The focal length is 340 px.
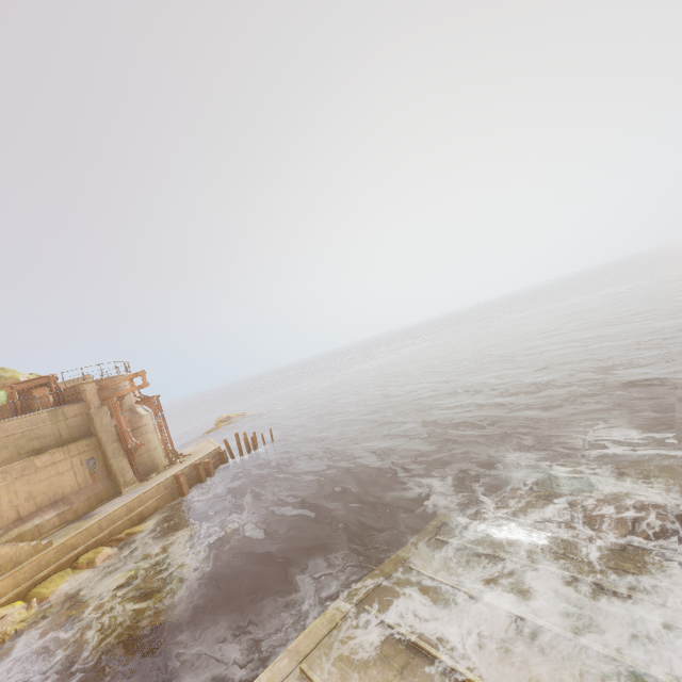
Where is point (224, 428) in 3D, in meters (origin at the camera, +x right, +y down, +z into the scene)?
(-16.40, 12.36, 47.94)

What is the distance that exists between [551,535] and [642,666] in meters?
3.75

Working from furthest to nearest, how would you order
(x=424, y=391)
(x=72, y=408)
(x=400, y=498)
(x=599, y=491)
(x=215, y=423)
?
(x=215, y=423), (x=424, y=391), (x=72, y=408), (x=400, y=498), (x=599, y=491)

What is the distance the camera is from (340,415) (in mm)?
35094

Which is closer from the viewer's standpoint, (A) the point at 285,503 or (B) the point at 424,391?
(A) the point at 285,503

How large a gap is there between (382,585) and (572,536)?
4915 millimetres

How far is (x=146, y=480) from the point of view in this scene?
2158 cm

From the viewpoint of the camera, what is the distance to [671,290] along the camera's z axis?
47.9 metres

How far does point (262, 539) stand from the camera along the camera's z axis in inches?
556

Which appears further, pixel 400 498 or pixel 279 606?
pixel 400 498

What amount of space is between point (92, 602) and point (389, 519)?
1158cm

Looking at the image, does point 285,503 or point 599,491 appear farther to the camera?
point 285,503

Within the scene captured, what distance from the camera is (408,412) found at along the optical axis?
27.5m

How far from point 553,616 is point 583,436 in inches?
411

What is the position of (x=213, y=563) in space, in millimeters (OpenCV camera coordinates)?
(-4901, 8552, 13125)

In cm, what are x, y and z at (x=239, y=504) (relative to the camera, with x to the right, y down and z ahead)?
(-579, 930, 1939)

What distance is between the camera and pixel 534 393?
22.3m

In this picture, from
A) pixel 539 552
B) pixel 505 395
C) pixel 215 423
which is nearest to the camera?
pixel 539 552

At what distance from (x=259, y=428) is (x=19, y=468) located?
26884mm

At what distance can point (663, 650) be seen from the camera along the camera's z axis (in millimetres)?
5312

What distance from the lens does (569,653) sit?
5660mm

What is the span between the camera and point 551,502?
9.85 meters

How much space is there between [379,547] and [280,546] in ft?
13.8
